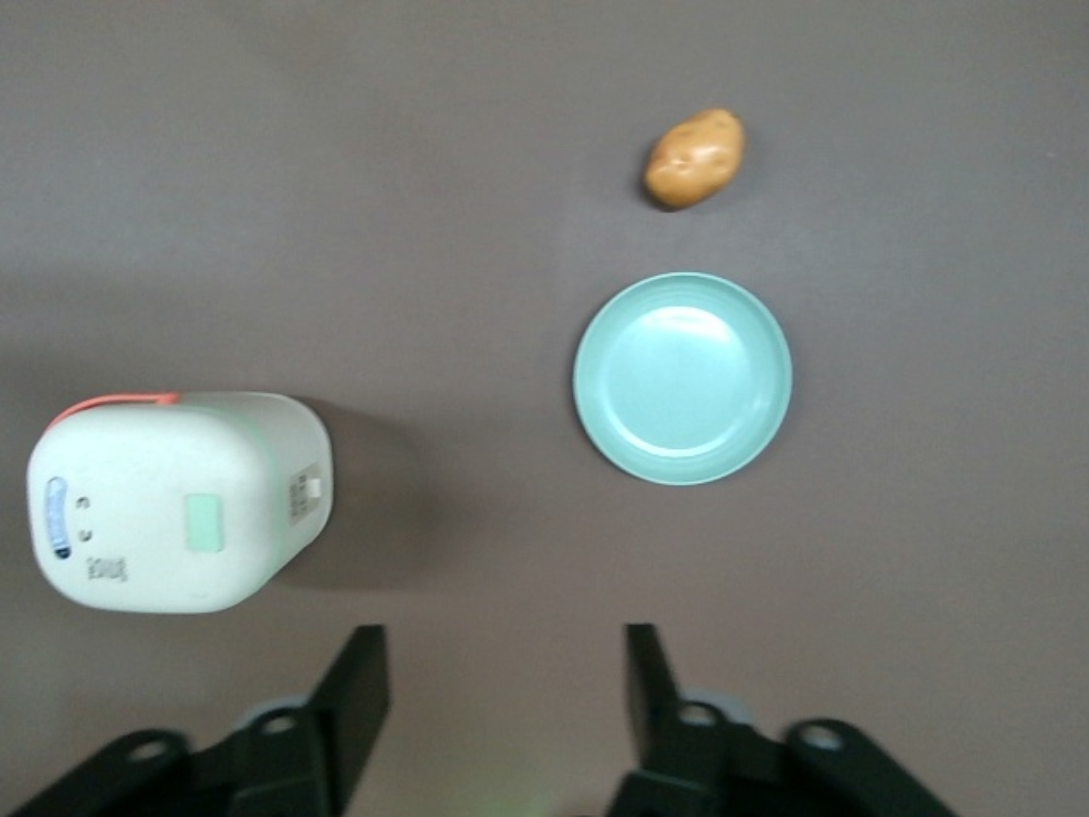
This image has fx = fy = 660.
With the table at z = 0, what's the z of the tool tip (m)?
0.489 m.
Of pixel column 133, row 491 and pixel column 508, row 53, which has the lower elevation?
Pixel column 508, row 53.
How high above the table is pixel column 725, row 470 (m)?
0.021 m.
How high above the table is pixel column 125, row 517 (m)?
0.182 m.
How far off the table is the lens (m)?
0.635 m.
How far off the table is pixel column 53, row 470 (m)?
0.181 m.
